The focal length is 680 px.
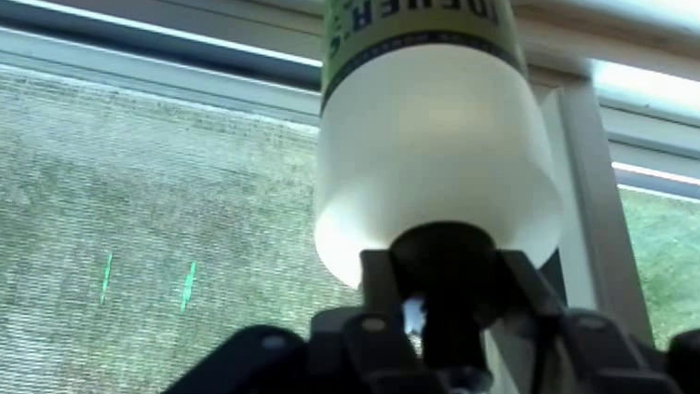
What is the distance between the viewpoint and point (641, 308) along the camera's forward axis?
0.283m

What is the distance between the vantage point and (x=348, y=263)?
0.572 ft

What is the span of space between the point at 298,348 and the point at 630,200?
1.169ft

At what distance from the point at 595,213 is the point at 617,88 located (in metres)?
0.104

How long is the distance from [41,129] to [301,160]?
0.415 ft

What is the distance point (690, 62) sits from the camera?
0.373m

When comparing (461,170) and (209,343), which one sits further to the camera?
(209,343)

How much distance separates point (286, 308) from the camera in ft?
1.024

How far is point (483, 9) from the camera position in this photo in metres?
0.189

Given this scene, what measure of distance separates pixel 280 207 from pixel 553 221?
7.28 inches

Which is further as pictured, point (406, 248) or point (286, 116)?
point (286, 116)

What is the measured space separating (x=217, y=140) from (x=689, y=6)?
241 mm

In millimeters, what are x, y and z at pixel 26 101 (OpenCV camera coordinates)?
(-155, -45, 321)

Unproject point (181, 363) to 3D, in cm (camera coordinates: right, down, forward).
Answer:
(-7.2, 7.1, 28.4)

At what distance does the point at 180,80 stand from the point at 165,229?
7.6 centimetres

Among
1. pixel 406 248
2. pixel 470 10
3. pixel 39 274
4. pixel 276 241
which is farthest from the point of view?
pixel 276 241

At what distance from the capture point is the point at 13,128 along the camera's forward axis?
31.2cm

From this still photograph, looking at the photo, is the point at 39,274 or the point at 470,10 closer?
the point at 470,10

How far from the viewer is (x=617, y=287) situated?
28.4 cm

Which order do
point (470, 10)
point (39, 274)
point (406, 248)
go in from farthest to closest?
1. point (39, 274)
2. point (470, 10)
3. point (406, 248)

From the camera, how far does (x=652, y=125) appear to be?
407mm

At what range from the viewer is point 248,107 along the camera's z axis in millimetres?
350

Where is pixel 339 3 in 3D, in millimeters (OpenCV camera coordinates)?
(-3, -57, 203)
